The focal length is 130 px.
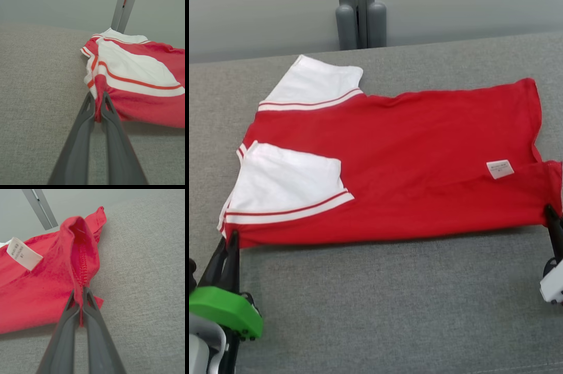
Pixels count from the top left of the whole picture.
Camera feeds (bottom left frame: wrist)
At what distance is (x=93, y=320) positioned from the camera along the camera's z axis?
0.235 feet

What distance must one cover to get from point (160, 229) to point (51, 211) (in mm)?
543

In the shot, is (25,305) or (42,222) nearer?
(25,305)

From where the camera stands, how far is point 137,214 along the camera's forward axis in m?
0.25

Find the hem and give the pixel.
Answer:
(80, 265)

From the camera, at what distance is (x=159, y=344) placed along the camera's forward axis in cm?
11.4

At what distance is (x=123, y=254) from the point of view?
0.618 ft

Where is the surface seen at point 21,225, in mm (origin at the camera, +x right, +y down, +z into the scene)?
(-362, -288, 606)

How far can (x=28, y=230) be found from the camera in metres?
0.63

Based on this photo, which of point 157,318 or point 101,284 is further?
point 101,284

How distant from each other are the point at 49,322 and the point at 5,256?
9.18 inches

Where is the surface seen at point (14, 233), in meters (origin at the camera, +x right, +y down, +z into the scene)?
(-0.415, -0.260, 0.632)

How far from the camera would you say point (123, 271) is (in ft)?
0.55

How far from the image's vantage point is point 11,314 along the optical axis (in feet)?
0.49

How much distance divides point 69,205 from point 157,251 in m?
0.54

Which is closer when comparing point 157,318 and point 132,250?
point 157,318

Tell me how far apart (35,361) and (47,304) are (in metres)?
0.06

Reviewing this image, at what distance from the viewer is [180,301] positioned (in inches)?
5.14
